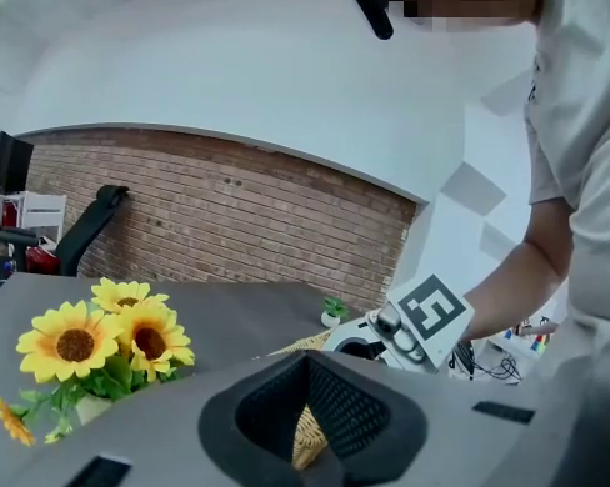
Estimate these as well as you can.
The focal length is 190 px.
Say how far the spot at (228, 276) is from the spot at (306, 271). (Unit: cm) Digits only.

46.1

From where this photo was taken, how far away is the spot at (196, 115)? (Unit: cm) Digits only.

84.4

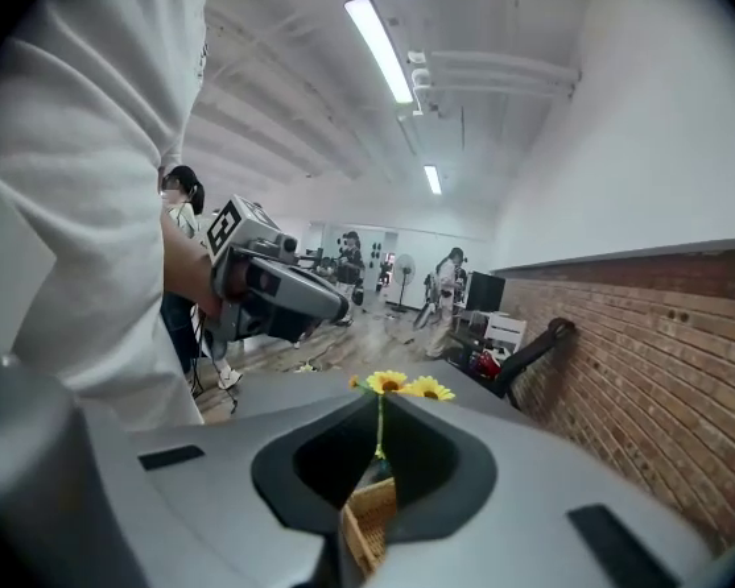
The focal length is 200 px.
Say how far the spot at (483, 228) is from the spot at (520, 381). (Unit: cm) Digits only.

370.4

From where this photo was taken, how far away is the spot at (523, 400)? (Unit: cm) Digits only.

133.4

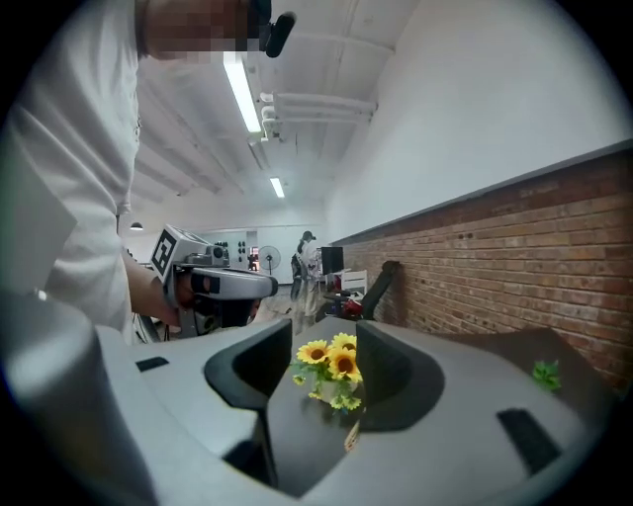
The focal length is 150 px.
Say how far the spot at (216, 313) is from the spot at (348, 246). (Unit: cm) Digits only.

308.5

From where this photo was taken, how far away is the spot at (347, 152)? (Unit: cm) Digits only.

241.2

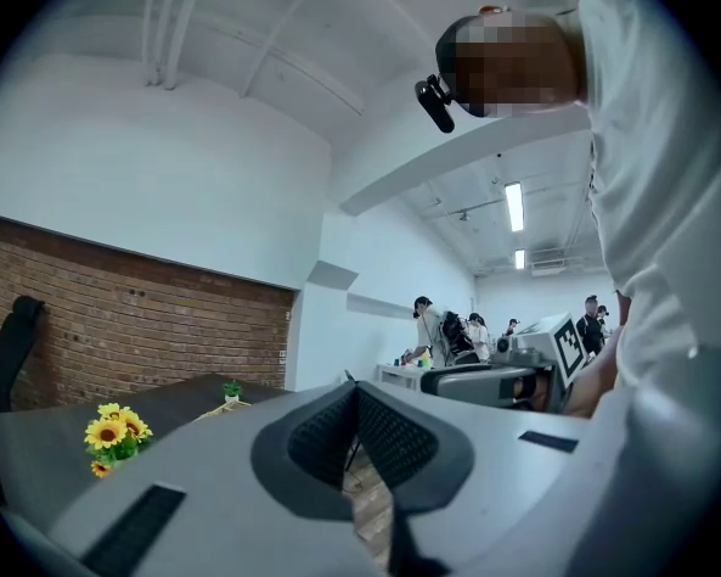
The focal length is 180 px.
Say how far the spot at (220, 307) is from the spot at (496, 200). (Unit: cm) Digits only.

360.9

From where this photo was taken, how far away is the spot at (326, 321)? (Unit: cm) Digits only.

140.5

